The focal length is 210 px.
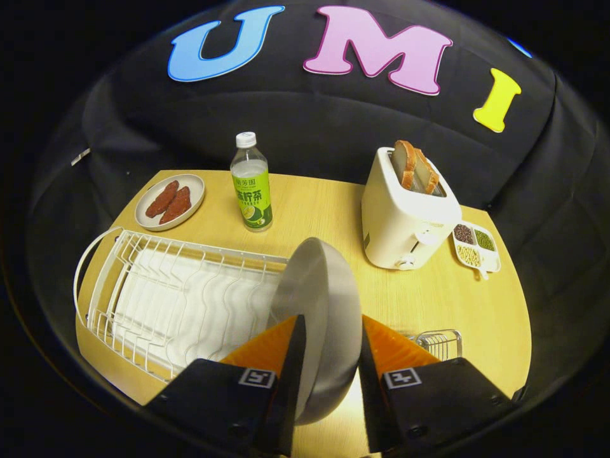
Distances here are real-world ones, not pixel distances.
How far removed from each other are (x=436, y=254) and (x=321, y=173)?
390mm

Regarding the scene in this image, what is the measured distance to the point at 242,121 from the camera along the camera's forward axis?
0.451 m

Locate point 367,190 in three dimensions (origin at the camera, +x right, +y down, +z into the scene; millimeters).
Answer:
(124, -90, 401)

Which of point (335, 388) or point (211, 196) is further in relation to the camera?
point (211, 196)

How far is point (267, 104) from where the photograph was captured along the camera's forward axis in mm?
413

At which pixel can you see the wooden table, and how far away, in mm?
[317,210], 441 mm

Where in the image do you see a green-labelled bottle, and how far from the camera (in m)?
(251, 184), 0.300 m

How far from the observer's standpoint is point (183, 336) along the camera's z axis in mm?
239

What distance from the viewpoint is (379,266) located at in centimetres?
33.9

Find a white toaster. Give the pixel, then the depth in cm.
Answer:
[406,213], 24.4 cm

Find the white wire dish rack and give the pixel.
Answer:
(176, 298)

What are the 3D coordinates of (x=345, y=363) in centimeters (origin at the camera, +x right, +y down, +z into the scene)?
(1.8, 7.8, 8.3)

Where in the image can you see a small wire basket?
[440,344]

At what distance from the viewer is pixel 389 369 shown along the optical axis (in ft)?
0.220

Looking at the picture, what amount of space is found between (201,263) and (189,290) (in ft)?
0.189

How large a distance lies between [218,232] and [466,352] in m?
0.532

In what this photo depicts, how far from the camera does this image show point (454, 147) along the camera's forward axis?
457 mm

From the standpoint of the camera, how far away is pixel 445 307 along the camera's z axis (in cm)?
28.4

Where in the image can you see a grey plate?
(321, 298)

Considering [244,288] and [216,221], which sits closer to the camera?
[244,288]

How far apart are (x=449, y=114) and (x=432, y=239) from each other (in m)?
0.450

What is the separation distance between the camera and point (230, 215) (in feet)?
1.378

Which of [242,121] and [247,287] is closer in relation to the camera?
[247,287]
